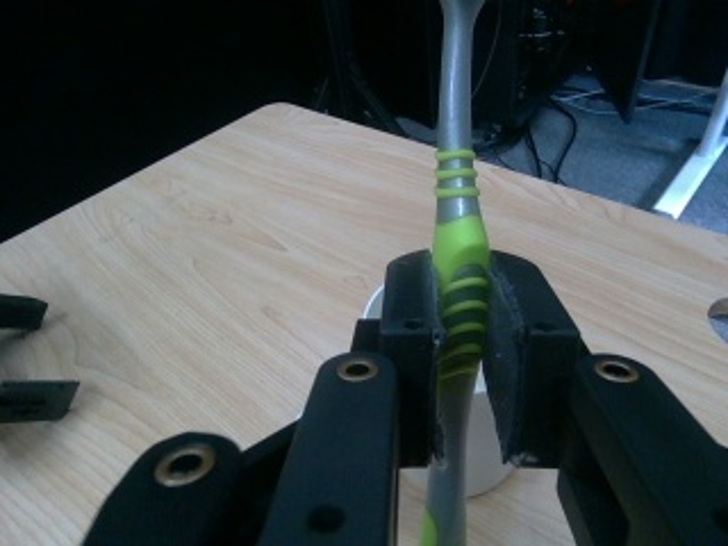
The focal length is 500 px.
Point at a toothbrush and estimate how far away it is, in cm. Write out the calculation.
Location: (460, 244)
Edge pixels: (436, 272), (488, 274)
Apparent size = √((488 − 436)² + (274 − 272)²) = 52 px
True size ≈ 1.0 cm
Distance = focal length × true size ÷ apparent size = 500 × 1.0 ÷ 52 = 9.6 cm
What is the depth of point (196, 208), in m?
0.47
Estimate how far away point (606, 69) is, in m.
1.73
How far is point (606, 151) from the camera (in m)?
1.64
